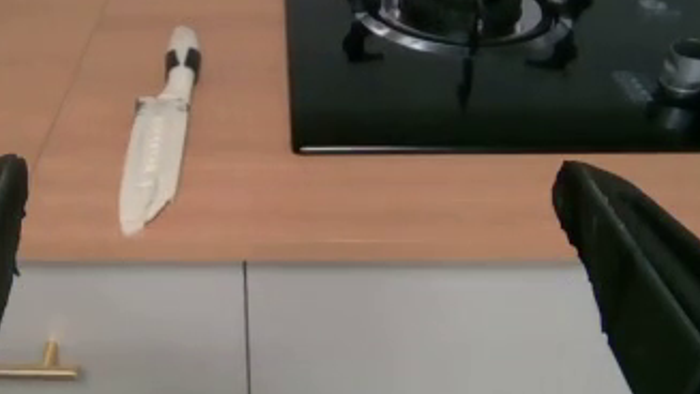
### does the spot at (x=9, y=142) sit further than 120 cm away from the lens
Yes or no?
No

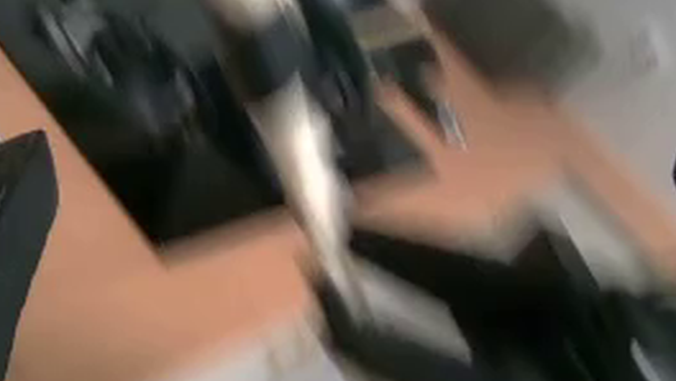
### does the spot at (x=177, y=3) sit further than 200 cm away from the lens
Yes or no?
No

